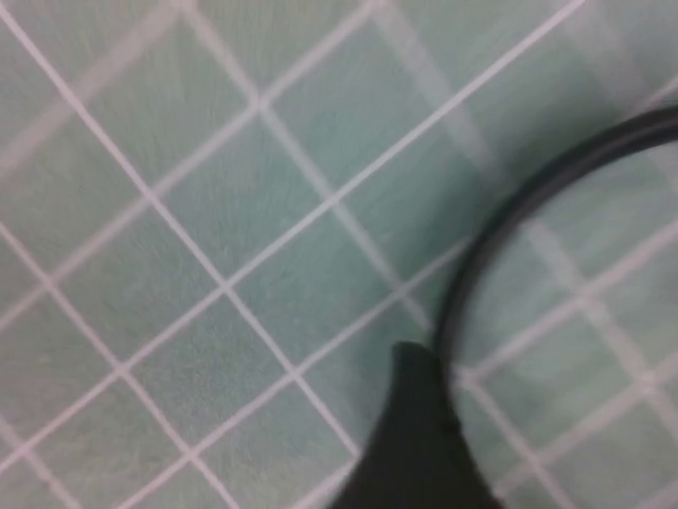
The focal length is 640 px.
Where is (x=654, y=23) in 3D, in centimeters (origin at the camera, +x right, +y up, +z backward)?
(10.0, 7.5, -20.2)

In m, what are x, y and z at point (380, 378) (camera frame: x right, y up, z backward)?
(0.016, -0.039, -0.217)

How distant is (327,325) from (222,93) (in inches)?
3.38

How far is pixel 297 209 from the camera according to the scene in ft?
0.72

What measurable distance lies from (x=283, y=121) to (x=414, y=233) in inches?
2.30

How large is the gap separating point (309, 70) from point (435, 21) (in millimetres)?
43

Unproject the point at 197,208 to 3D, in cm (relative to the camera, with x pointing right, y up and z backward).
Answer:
(-4.7, 1.9, -22.3)

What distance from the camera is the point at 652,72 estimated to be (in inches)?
8.04

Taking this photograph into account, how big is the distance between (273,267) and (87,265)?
6.6cm

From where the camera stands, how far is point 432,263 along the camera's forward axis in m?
0.21

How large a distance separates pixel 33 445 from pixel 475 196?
174 mm

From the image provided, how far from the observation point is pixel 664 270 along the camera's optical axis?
215 millimetres

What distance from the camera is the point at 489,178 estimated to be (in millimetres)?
210

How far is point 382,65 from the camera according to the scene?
21.0 cm

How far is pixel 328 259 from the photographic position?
220 millimetres

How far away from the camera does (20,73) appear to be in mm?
219

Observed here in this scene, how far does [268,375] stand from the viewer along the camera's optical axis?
0.732 feet

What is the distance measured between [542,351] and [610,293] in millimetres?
29
